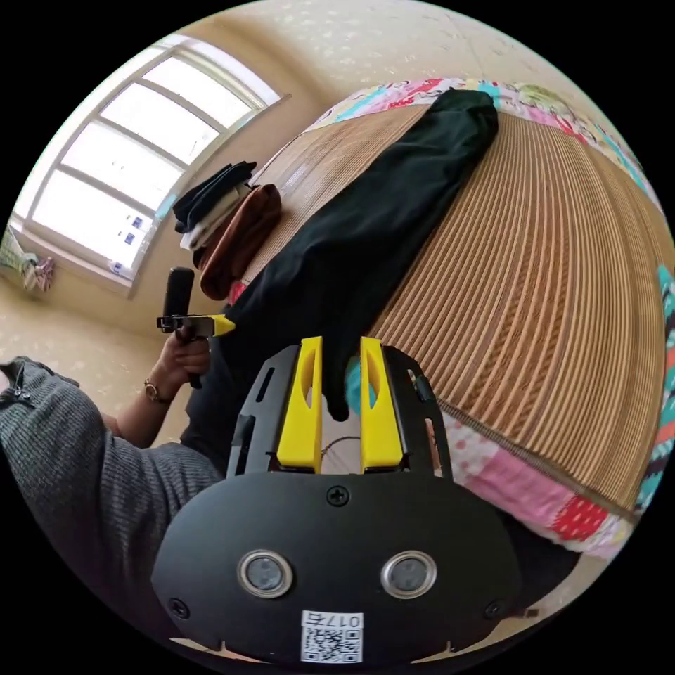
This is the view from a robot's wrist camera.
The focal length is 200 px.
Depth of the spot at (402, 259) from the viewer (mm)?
Approx. 212 millimeters

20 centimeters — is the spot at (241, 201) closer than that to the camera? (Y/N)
N

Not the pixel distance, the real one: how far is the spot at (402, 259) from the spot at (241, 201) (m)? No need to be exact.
Approx. 0.67 meters

